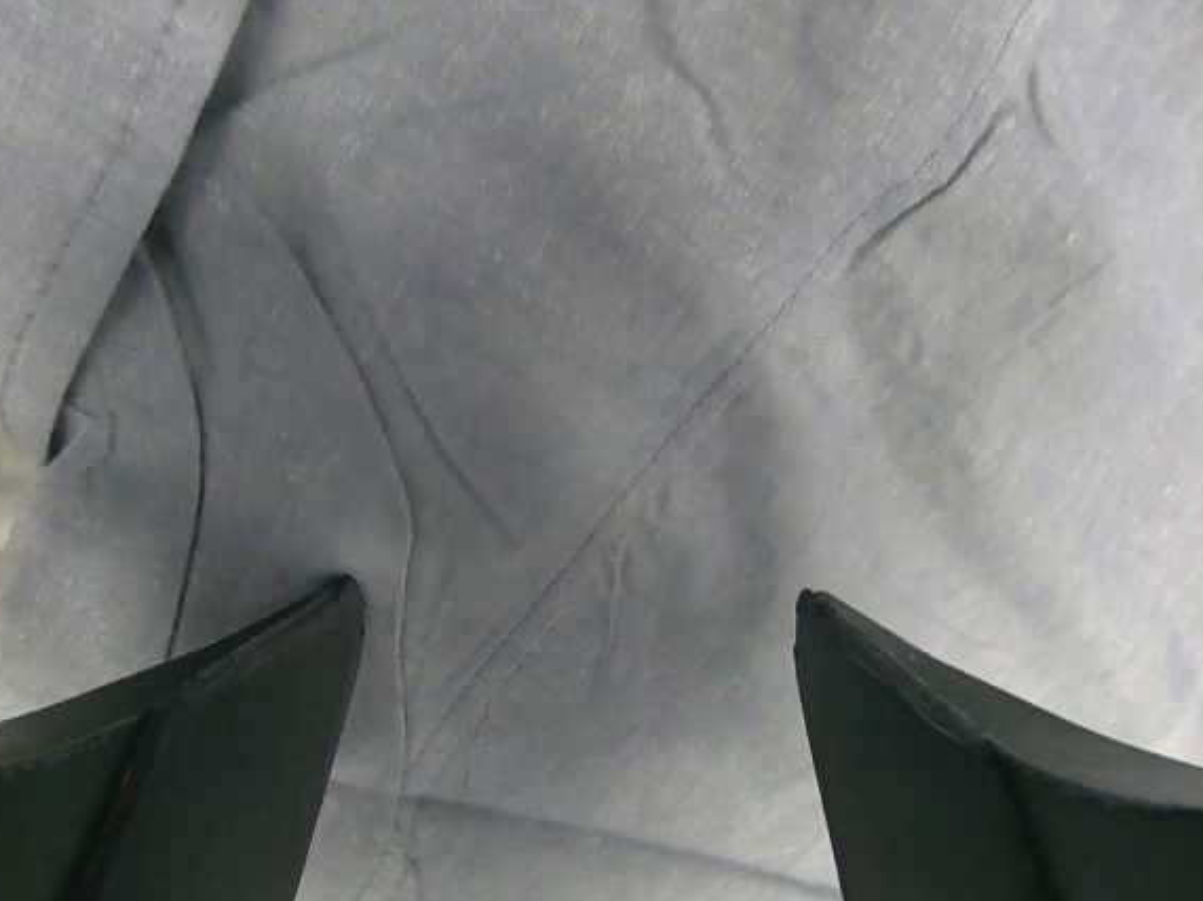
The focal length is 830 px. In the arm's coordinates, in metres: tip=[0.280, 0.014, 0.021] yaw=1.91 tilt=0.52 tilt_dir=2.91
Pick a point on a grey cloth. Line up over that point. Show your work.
Grey cloth: pixel (589, 321)
Spot straight below the gripper: (560, 575)
Offset right in the image ≈ 0.004 m
Offset up in the image ≈ 0.051 m
Image right, in the arm's axes = (cos(yaw), sin(yaw)) = (cos(1.91), sin(1.91)) = (-0.333, 0.943)
Image up, in the arm's axes = (-sin(yaw), cos(yaw)) = (-0.943, -0.333)
Move = offset right × image right + offset up × image up = 0.004 × (-0.333, 0.943) + 0.051 × (-0.943, -0.333) = (-0.049, -0.013) m
Goal = tip + move = (0.280, 0.014) + (-0.049, -0.013) = (0.231, 0.001) m
Distance to move = √((-0.049)² + (-0.013)²) = 0.051 m
Lined up to begin with (within 0.02 m)? 0.051 ≥ 0.02, so no
